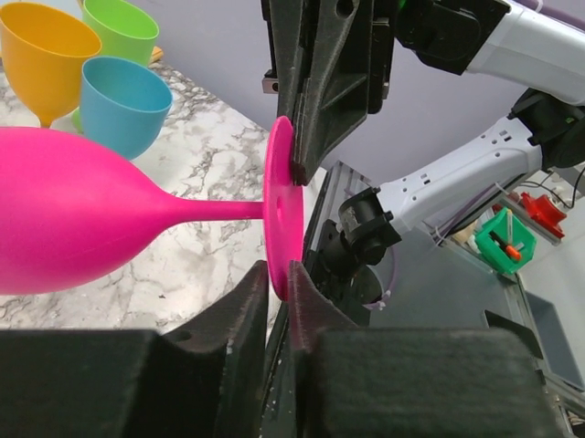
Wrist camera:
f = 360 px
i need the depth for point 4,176 about 12.6 cm
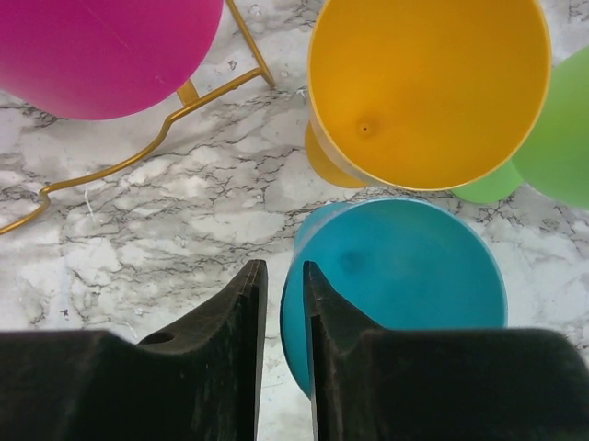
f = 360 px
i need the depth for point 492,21 about 13.2 cm
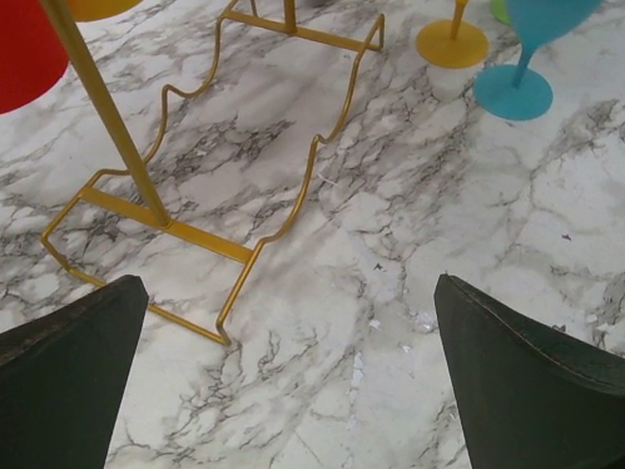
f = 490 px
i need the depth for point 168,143 about 46.1 cm
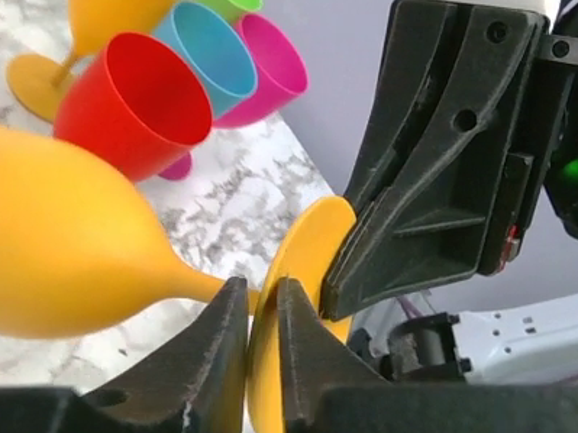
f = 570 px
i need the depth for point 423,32 about 21.1 cm
